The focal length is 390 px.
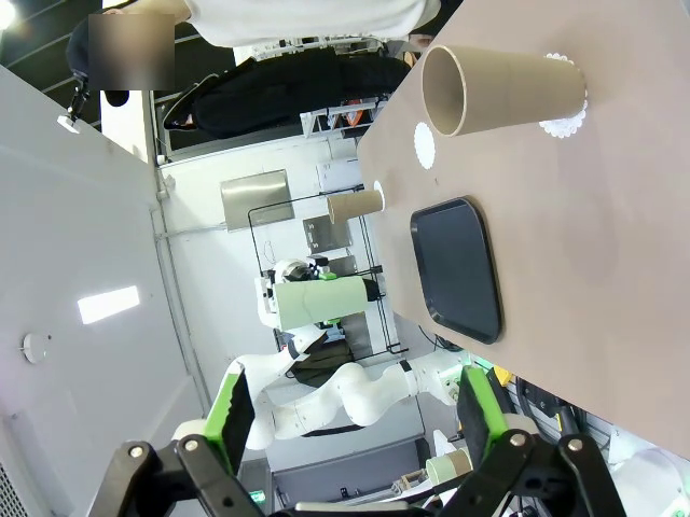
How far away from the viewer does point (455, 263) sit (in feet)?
2.43

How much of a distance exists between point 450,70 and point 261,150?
13.896 feet

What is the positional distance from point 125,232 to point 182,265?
111.5 centimetres

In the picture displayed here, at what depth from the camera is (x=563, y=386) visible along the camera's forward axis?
0.47m

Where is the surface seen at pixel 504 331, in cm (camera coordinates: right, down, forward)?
(26.1, 10.8, 61.2)

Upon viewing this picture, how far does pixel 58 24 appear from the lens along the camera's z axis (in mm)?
2624

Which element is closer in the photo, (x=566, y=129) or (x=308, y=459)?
(x=566, y=129)

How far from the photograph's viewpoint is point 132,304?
10.211ft

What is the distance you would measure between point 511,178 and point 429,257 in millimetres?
394

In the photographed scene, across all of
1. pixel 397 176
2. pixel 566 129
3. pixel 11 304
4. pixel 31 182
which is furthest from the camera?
pixel 31 182

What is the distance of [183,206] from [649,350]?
4611 millimetres

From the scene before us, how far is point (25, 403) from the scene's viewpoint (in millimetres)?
1437

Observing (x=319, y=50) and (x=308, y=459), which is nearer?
(x=319, y=50)

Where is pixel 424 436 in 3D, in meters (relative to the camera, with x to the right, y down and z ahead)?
(0.979, 2.184, 4.625)

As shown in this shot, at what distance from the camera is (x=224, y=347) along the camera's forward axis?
4395mm

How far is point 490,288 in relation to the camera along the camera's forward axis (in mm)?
614

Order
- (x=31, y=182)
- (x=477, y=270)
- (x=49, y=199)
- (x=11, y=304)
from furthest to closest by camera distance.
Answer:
(x=49, y=199)
(x=31, y=182)
(x=11, y=304)
(x=477, y=270)

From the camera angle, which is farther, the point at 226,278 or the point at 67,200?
the point at 226,278

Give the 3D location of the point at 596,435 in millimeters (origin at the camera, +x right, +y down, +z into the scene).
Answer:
(442, 300, 547)

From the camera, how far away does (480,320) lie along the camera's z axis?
684 millimetres

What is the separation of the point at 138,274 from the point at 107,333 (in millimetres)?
958

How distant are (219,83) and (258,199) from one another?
2.11 metres

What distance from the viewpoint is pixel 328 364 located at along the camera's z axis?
13.406ft
